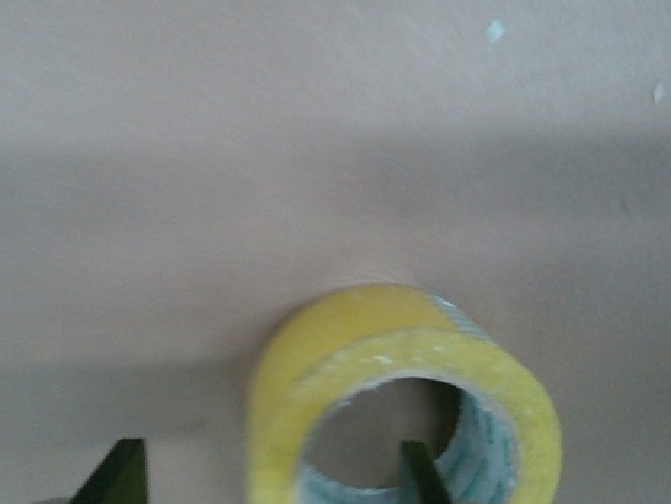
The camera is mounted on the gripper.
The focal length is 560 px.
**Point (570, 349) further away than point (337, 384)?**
Yep

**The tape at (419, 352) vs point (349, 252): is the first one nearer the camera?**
Yep

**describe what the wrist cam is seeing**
A roll of yellow tape sits on a plain greyish-brown surface, with two dark gripper fingertips poking in at the bottom edge.

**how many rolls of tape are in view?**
Just one.

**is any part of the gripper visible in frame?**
Yes, at the bottom edge.

